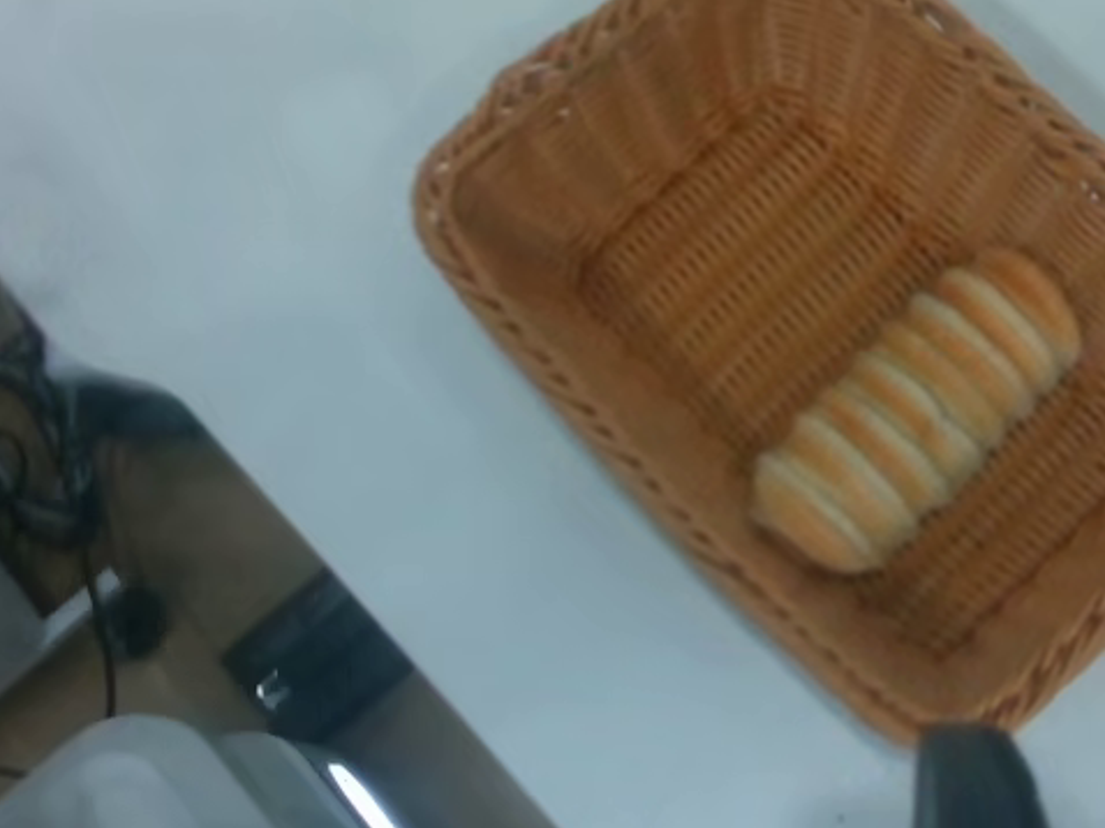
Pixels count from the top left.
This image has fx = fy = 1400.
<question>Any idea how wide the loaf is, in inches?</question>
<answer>2.5</answer>
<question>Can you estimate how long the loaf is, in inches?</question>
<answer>5.5</answer>
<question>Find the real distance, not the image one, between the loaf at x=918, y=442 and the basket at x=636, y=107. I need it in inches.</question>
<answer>7.0</answer>
